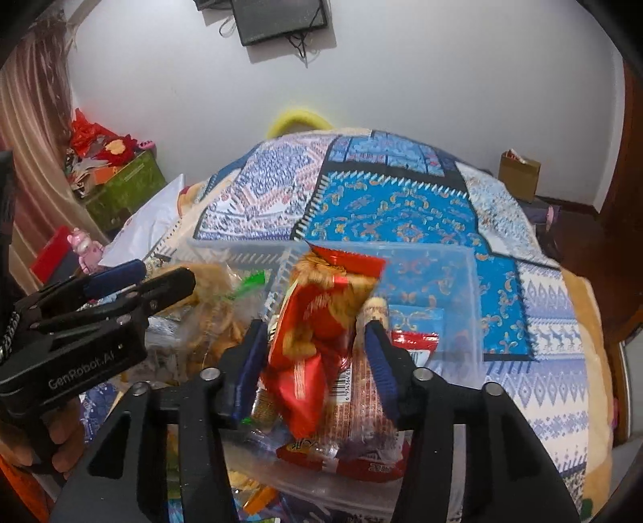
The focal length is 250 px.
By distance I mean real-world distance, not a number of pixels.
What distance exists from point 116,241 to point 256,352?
41.11 inches

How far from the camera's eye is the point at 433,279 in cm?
21.1

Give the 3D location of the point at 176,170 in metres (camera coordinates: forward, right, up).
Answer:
(1.376, -0.911, 0.638)

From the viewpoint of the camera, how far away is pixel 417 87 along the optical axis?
2.755ft

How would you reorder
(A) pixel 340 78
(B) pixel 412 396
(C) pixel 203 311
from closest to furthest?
(B) pixel 412 396
(C) pixel 203 311
(A) pixel 340 78

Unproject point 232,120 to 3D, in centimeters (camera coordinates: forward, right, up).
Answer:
(110.5, -43.2, 77.8)

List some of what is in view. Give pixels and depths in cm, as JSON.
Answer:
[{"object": "red snack packet", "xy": [318, 322], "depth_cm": 10.9}, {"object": "small cardboard box", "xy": [519, 173], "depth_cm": 74.3}]

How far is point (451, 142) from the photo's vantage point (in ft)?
3.267

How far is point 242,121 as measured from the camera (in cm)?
111.0

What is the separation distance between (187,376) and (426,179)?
15.04 inches

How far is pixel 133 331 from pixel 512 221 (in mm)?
430

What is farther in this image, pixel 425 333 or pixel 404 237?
pixel 404 237

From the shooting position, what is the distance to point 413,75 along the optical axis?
0.801 meters

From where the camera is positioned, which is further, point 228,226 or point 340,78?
point 340,78

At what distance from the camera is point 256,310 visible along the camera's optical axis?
0.559 ft

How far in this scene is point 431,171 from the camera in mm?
340

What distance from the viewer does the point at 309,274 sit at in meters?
0.113

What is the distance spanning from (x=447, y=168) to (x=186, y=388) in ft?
1.449
